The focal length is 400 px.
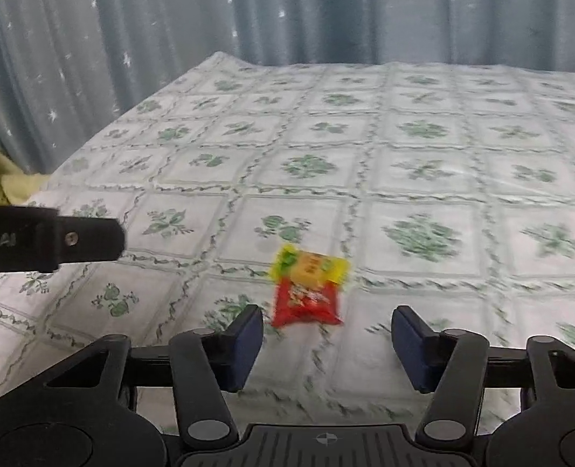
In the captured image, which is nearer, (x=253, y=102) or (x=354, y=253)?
(x=354, y=253)

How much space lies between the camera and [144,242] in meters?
0.31

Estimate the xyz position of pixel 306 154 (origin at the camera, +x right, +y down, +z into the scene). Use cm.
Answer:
(1.8, -7.6, 38.4)

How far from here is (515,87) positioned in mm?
459

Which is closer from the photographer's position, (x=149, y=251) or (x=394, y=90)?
(x=149, y=251)

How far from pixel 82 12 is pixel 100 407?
903 mm

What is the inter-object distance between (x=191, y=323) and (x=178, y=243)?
85mm

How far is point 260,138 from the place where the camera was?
1.411ft

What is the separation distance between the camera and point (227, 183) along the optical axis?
0.36 meters

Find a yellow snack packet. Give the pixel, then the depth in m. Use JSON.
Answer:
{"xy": [309, 268], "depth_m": 0.248}

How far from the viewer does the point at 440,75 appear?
21.00 inches

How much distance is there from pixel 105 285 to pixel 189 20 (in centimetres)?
61.8

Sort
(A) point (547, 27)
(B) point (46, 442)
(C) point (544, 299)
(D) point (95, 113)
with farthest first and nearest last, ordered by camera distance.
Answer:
(D) point (95, 113) > (A) point (547, 27) > (C) point (544, 299) > (B) point (46, 442)

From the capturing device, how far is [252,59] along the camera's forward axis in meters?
0.72

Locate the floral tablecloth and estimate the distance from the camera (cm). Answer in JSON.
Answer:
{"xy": [424, 179], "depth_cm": 31.8}

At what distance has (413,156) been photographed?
35.0 centimetres

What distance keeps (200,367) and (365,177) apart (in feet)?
0.91

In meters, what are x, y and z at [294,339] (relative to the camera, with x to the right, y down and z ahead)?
(0.003, 0.059, 0.221)

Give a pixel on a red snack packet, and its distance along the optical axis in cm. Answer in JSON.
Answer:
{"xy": [306, 303], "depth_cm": 22.8}

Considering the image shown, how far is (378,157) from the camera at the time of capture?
356mm
